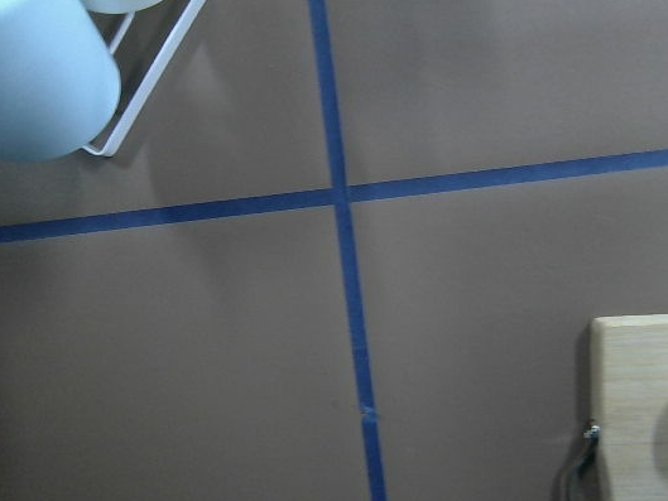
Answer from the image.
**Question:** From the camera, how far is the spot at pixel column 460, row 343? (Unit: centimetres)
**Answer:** 36.0 cm.

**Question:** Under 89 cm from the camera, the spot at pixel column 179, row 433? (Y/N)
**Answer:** Y.

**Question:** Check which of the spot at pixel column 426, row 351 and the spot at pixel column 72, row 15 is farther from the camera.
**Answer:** The spot at pixel column 426, row 351.

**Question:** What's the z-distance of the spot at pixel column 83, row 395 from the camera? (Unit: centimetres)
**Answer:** 37.9 cm.

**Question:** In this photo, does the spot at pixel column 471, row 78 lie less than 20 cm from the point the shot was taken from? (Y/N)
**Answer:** N.

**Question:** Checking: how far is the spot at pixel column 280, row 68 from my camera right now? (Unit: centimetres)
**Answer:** 35.2 cm.

